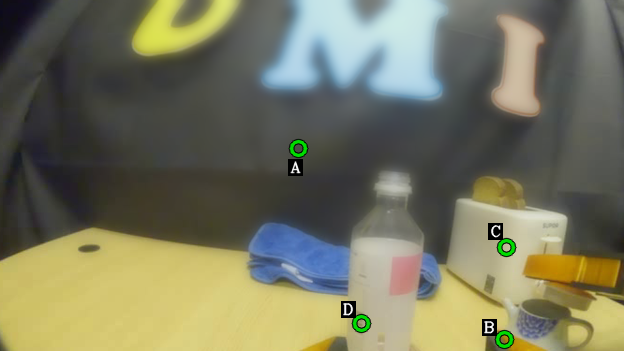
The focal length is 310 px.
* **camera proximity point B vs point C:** point B
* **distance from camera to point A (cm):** 62
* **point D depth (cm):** 24
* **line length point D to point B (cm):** 16
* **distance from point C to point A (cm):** 45
